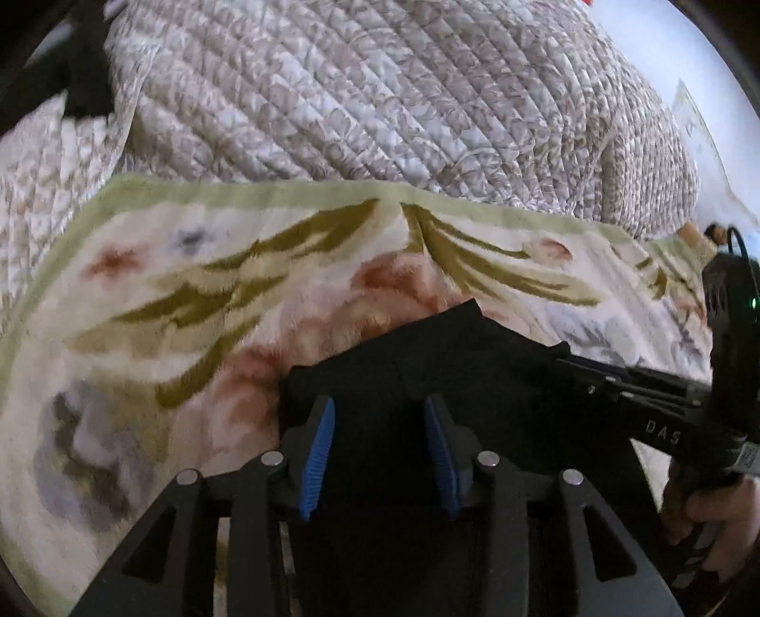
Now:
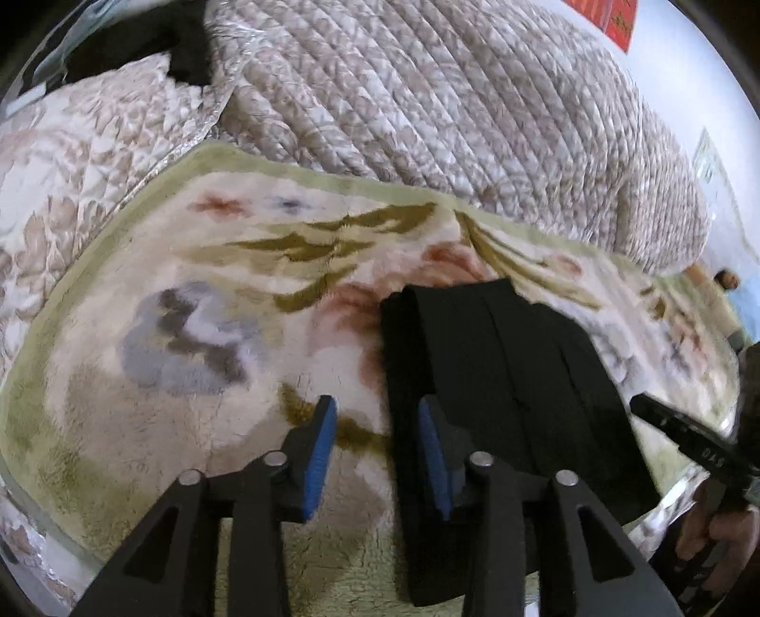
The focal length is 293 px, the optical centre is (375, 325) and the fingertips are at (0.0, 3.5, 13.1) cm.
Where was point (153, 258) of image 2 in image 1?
[47, 352]
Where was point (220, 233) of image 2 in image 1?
[107, 304]
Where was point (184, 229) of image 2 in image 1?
[73, 306]
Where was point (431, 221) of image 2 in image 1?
[368, 226]
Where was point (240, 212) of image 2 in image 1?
[132, 267]
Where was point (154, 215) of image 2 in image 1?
[49, 293]
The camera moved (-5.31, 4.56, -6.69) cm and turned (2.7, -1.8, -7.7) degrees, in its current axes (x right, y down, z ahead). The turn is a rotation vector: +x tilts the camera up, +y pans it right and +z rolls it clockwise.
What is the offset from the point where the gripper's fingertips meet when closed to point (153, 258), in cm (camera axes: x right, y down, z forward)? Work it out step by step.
Match in image 1: (47, 352)
Lens distortion: too large to triangulate
Depth by eye ≈ 17.3 cm
Right of the camera ≈ -17.1 cm
Down from the camera ≈ -5.2 cm
Offset = (right, down, depth) - fingertips = (-17.1, -5.2, 17.3) - (0.0, 3.5, 13.1) = (-17.1, -8.7, 4.2) cm
Between the fingers? no
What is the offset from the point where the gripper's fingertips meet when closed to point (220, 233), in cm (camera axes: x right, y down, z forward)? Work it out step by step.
Match in image 1: (107, 304)
Lens distortion: too large to triangulate
Depth by eye ≈ 21.7 cm
Right of the camera ≈ -13.3 cm
Down from the camera ≈ -7.9 cm
Offset = (right, down, depth) - fingertips = (-13.3, -7.9, 21.7) - (0.0, 3.5, 13.1) = (-13.3, -11.4, 8.6) cm
Between the fingers? no
